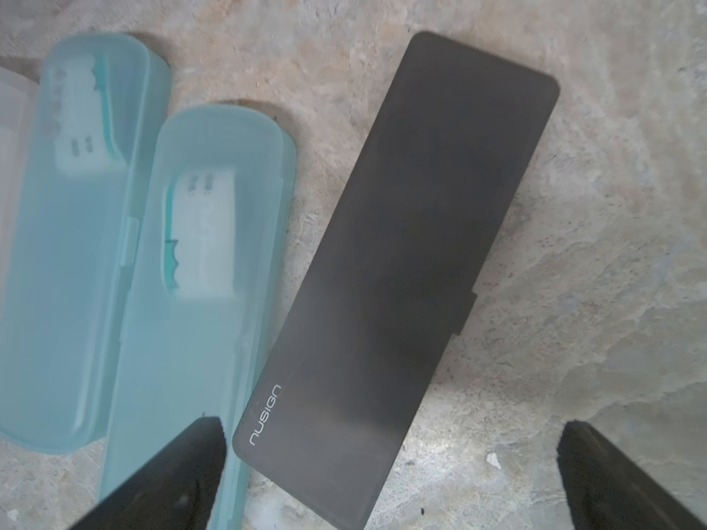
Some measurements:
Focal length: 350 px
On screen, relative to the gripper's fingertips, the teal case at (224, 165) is higher.
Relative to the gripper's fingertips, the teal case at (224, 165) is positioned 90 millimeters left, 33 millimeters up and 117 millimeters forward.
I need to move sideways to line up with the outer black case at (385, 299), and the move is 4 millimeters left.
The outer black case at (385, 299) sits 159 millimeters from the camera.
